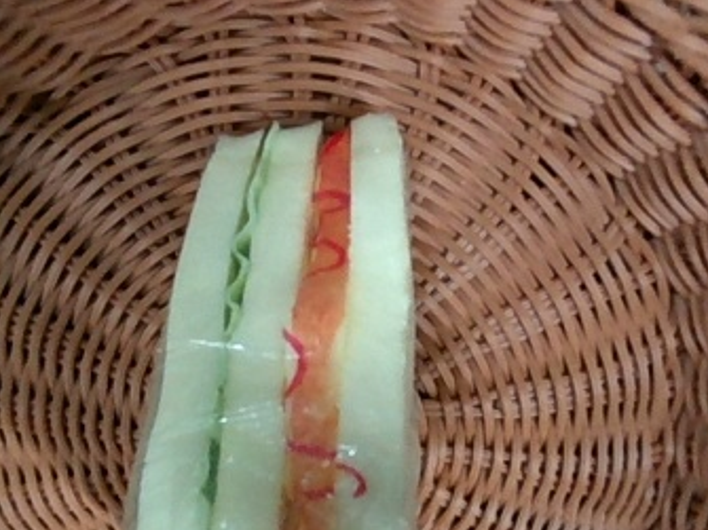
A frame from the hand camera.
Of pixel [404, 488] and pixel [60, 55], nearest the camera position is pixel [404, 488].
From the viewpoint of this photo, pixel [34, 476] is 24 cm away.
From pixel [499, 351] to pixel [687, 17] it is 10 cm.
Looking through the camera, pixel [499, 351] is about 23 cm away.
